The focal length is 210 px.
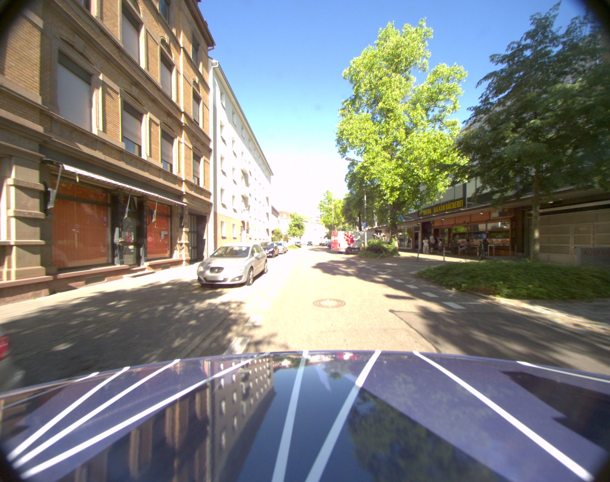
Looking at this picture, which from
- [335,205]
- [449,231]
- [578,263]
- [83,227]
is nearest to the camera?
[83,227]

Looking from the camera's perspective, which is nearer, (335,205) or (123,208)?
(123,208)

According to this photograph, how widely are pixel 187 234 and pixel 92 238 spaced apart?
5156 mm

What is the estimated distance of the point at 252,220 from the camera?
28.0 m

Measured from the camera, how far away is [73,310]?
5.17m

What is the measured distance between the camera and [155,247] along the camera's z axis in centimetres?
1115

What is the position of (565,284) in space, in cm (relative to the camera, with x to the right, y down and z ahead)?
(650, 103, 536)

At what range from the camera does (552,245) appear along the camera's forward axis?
12.4 meters

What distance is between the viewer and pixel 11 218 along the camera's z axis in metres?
5.27

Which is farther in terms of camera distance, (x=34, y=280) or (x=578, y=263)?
(x=578, y=263)

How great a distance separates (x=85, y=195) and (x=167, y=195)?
13.2 ft

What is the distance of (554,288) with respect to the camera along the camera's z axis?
5272 millimetres

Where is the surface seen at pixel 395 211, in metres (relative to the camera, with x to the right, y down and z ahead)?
(7.72, -2.72, 18.43)

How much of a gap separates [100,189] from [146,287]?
3973mm

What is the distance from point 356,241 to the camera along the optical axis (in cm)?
2373

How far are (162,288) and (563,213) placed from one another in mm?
22822

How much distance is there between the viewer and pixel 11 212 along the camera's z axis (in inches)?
209

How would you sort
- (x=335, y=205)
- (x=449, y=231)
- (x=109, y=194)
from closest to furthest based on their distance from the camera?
1. (x=109, y=194)
2. (x=449, y=231)
3. (x=335, y=205)

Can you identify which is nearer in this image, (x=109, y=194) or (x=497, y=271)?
(x=497, y=271)

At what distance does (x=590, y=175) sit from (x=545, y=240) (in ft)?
32.1

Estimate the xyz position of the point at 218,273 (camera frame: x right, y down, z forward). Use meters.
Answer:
(-2.74, 0.93, 6.70)

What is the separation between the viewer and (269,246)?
63.9ft

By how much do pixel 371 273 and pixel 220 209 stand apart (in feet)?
43.6
